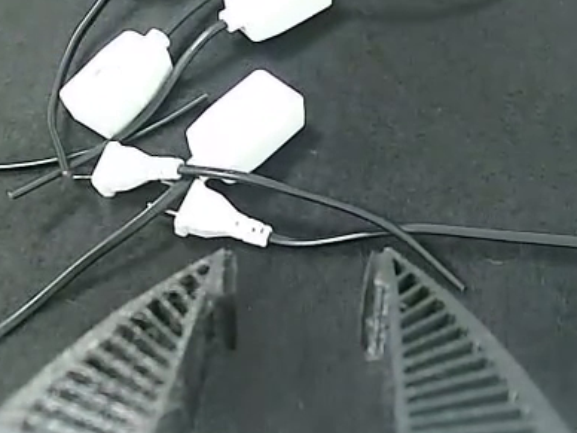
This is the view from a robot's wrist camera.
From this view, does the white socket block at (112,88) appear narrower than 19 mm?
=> No
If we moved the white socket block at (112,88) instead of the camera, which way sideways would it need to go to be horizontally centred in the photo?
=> Right
